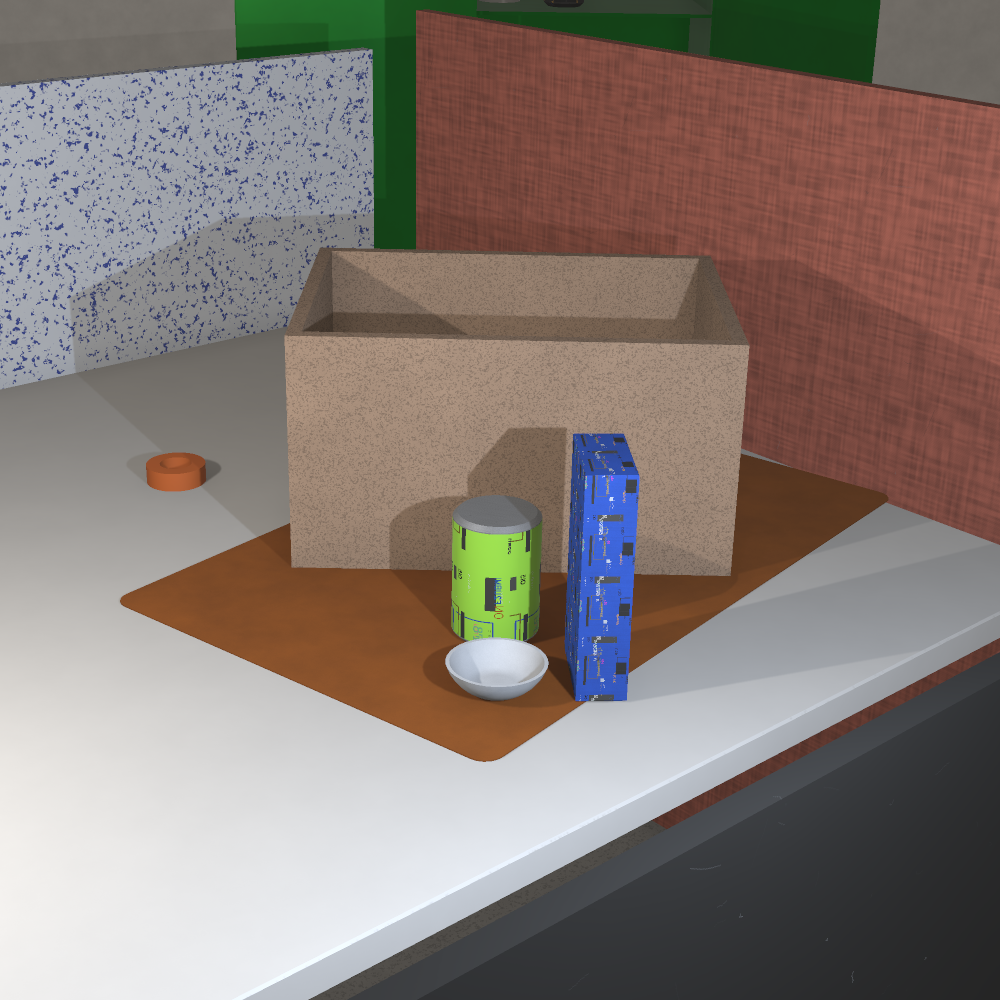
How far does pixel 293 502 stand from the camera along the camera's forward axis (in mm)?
1502

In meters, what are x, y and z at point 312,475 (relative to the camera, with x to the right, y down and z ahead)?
(-0.167, -0.022, 1.492)

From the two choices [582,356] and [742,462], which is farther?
[742,462]

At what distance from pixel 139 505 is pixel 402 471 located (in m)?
0.316

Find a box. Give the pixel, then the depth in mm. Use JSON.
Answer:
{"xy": [601, 566], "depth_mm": 1268}

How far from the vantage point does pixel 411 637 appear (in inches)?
55.37

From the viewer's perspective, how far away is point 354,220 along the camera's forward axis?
2227 mm

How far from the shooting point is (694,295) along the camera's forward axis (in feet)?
5.651

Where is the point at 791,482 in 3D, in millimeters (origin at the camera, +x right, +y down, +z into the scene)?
(302, -18, 1740)

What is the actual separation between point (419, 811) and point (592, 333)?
0.706m

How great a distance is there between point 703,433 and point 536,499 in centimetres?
15.9

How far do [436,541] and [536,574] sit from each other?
0.161 metres

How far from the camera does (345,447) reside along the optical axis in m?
1.481

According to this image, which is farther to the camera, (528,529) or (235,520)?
(235,520)

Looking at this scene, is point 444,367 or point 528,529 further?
point 444,367

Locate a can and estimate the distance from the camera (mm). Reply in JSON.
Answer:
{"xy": [496, 568], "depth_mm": 1359}

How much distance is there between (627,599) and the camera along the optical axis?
1.280 m

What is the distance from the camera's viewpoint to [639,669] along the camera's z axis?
53.77 inches

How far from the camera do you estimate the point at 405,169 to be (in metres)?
2.557
